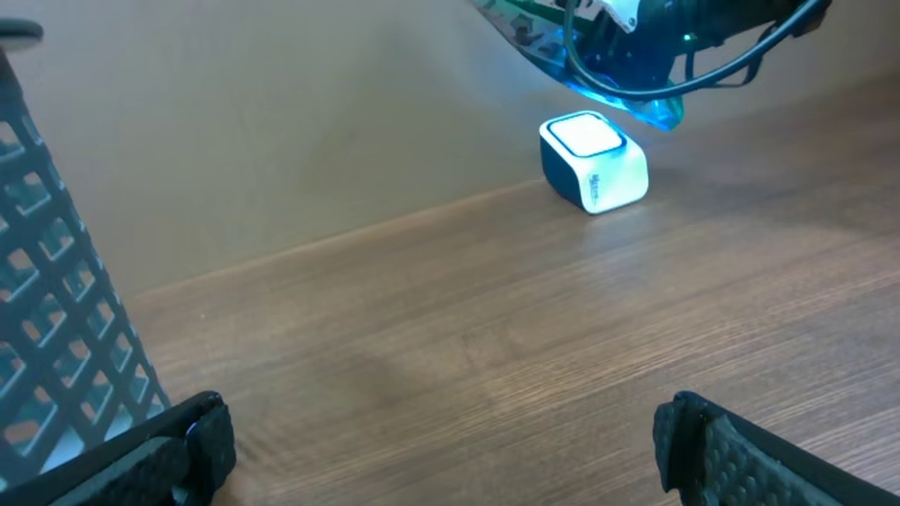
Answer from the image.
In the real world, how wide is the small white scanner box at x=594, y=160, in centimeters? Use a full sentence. A gripper closing on the small white scanner box at x=594, y=160 needs an opening of about 11.7 centimeters.
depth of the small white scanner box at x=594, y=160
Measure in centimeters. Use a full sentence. Measured from the camera, the small white scanner box at x=594, y=160 is 51.1 centimeters away.
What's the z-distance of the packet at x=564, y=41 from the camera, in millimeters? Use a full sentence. In camera coordinates, the packet at x=564, y=41 has a depth of 383 millimeters.
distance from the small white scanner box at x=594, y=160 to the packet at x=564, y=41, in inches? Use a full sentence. Measured point to point, the small white scanner box at x=594, y=160 and the packet at x=564, y=41 are 6.4 inches apart.
